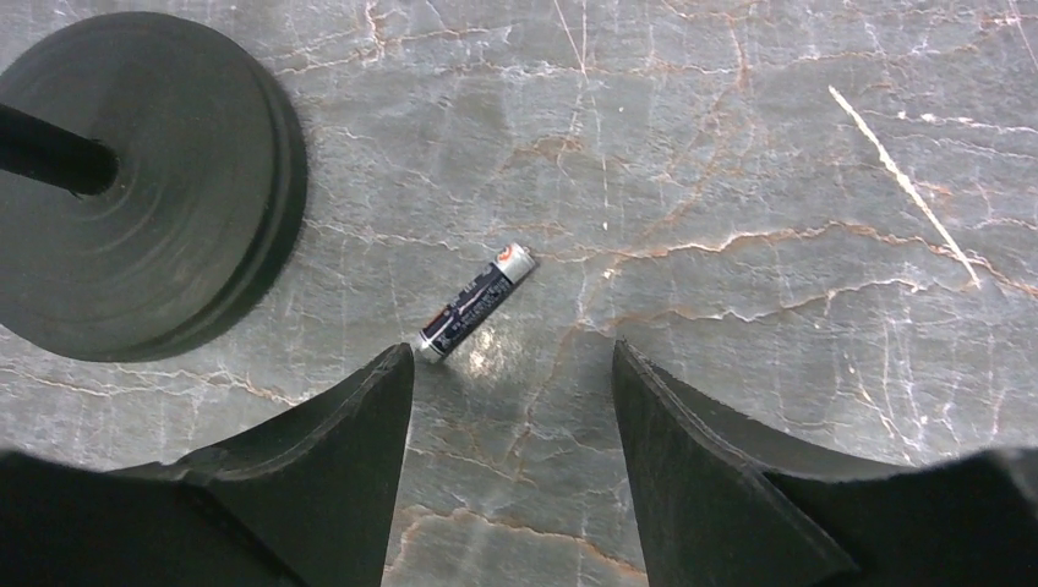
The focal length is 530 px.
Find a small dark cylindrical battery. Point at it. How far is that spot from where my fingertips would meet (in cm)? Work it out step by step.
Where the fingertips would meet: pixel (511, 355), depth ≈ 14.9 cm
Small dark cylindrical battery: pixel (463, 314), depth ≈ 15.6 cm
Ahead = object depth - fingertip depth = 15.6 - 14.9 = 0.7 cm
Right of the fingertips ≈ -1.4 cm
Down from the fingertips ≈ -1.1 cm
Total distance = √(ahead² + right² + down²) = √(0.7² + (-1.4)² + (-1.1)²) = 1.9 cm
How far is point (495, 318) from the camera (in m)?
0.160
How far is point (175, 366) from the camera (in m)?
0.168
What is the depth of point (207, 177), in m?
0.156
